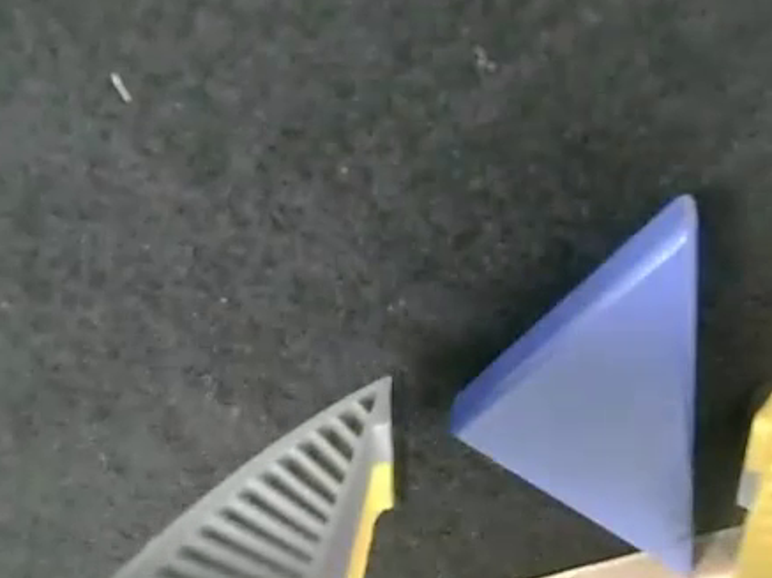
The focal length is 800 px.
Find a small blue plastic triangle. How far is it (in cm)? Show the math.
Pixel: (583, 410)
Opposite edges: (476, 380), (695, 384)
Size in pixels = √((695 - 476)² + (384 - 380)²) = 219 px
True size ≈ 3.2 cm
Distance = focal length · true size / size in pixels = 800 · 3.2 / 219 = 11.7 cm
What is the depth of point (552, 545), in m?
0.14
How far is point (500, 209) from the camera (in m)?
0.10
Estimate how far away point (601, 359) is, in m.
0.11
